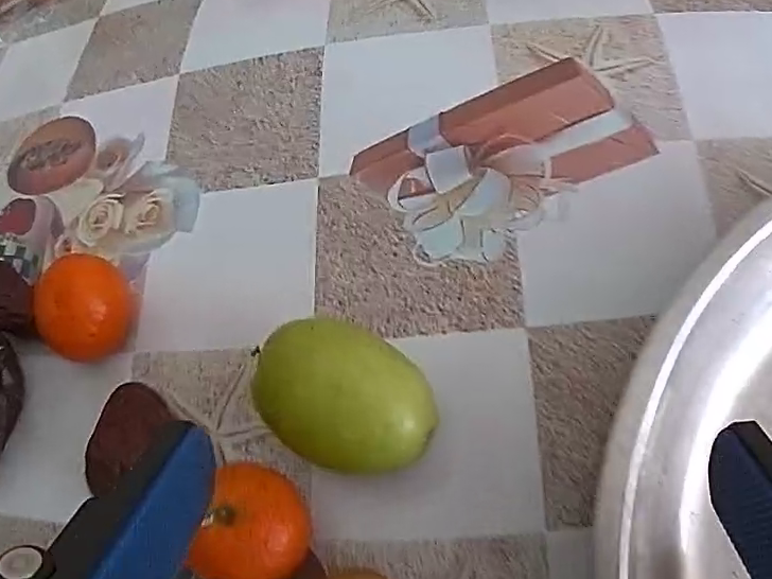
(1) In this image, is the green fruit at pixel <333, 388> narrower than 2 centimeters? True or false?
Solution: False.
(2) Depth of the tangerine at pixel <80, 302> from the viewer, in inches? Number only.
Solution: 6.9
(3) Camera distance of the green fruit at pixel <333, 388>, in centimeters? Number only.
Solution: 15.0
